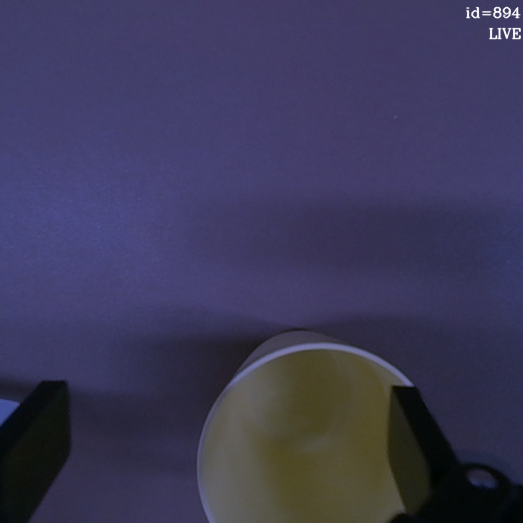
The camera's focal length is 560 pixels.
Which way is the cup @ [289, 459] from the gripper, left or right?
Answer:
Right
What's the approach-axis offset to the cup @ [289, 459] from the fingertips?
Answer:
Roughly 69 mm
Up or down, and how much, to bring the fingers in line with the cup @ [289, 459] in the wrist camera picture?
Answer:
53 mm down
